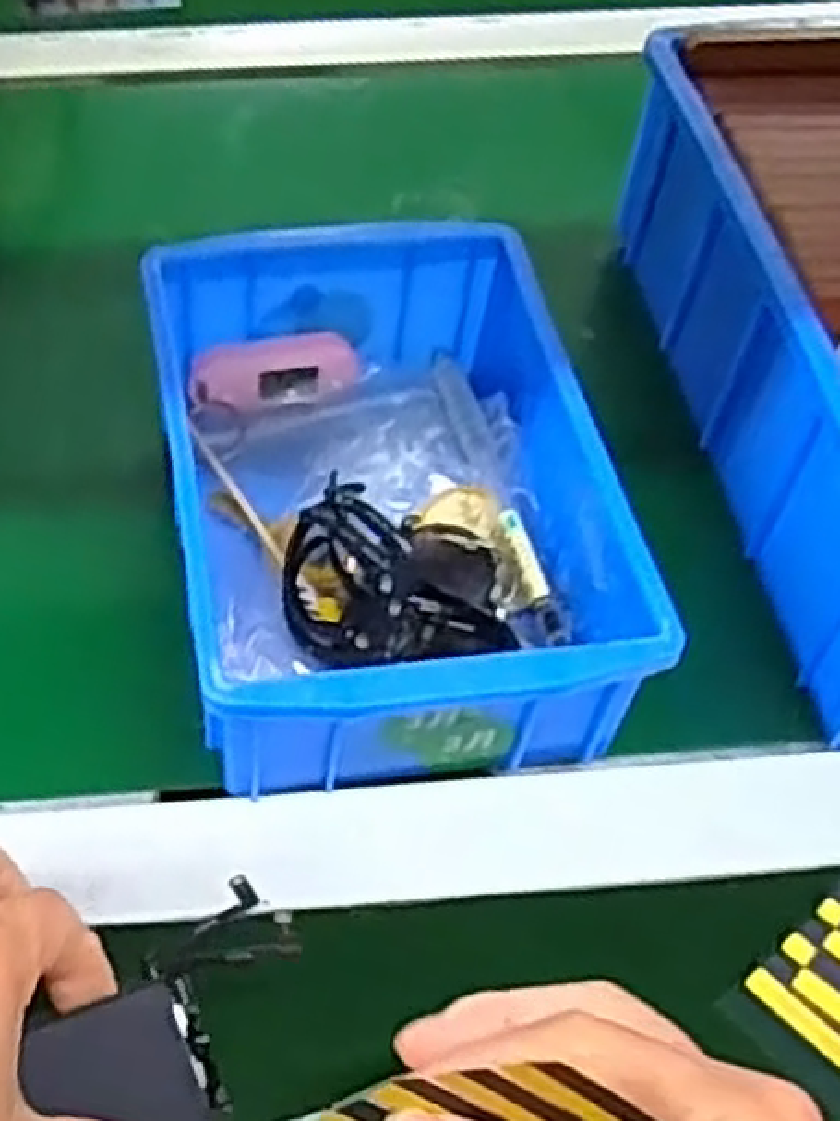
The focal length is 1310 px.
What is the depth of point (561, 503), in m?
0.40
